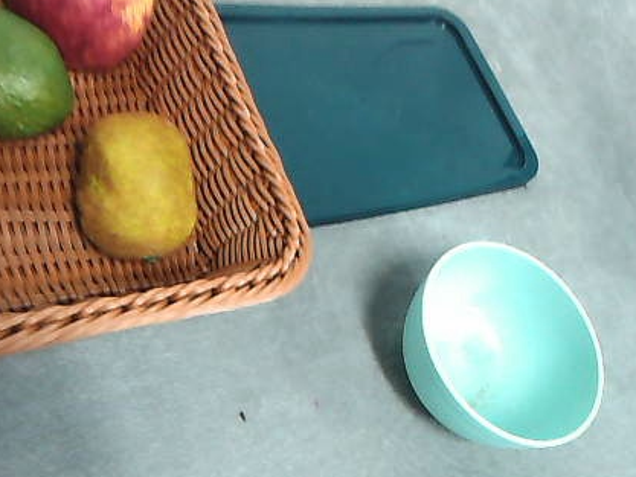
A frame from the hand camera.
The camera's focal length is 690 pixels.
Were the photo printed and hung upside down on a wall, which of the red-yellow apple or the orange-brown fruit at (x=136, y=183) would be seen nearer the ceiling?
the orange-brown fruit
To spot the orange-brown fruit at (x=136, y=183) near the beginning of an edge-to-edge sweep of the photo, should the sweep begin at the left or right edge?
left
Which vertical line of a 3x3 composition grid lies farther from the red-yellow apple: right or left?
right
Scrolling through this picture from its lower end, which of the red-yellow apple or the orange-brown fruit at (x=136, y=183) do you come across first?
the orange-brown fruit
